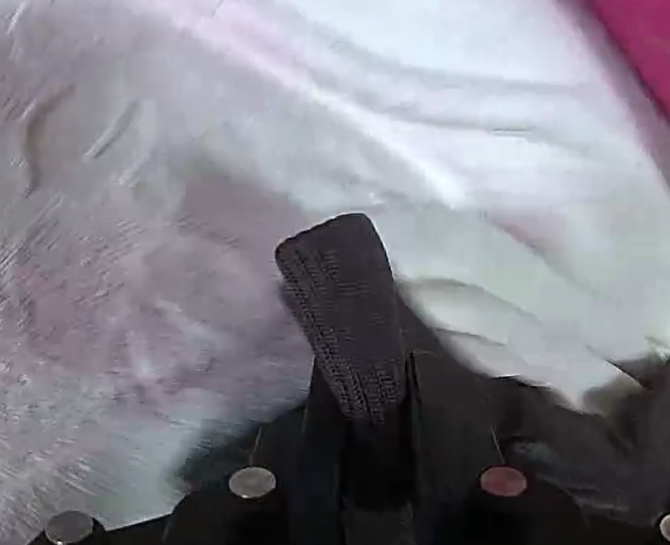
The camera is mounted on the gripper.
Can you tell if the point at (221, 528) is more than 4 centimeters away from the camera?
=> yep
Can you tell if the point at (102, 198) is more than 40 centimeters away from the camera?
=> nope
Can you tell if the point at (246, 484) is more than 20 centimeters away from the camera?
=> nope
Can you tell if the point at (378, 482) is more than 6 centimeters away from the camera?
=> yep
